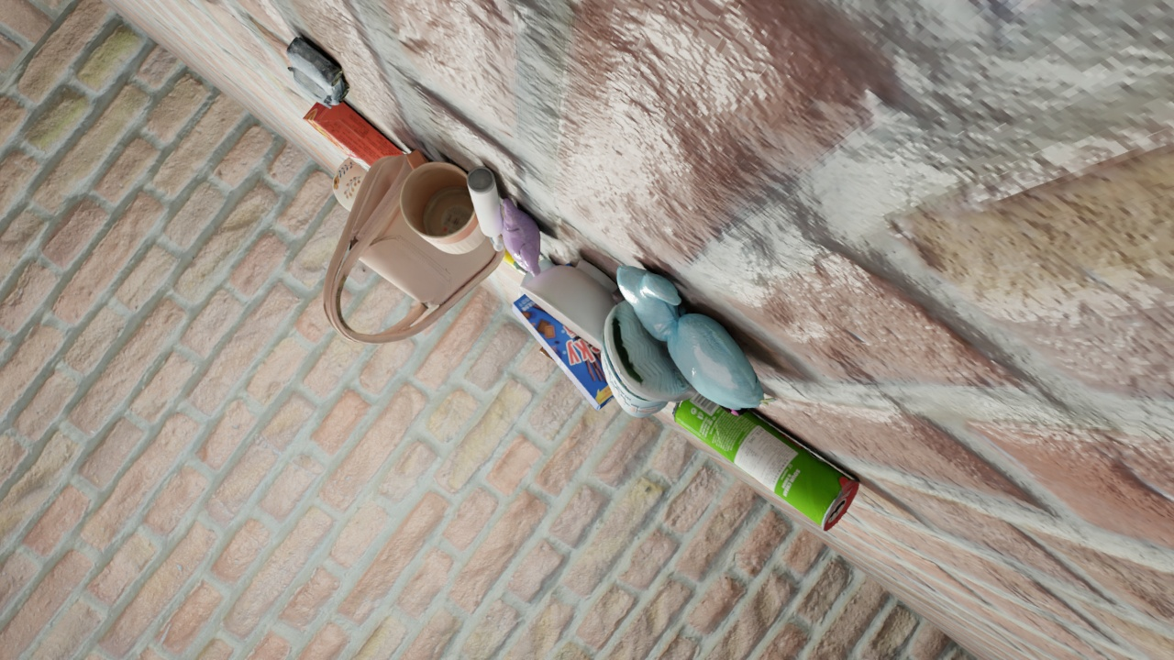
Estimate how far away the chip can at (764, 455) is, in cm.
104.3
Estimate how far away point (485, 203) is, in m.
0.870
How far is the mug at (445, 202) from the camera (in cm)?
93.4
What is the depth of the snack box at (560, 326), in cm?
96.5
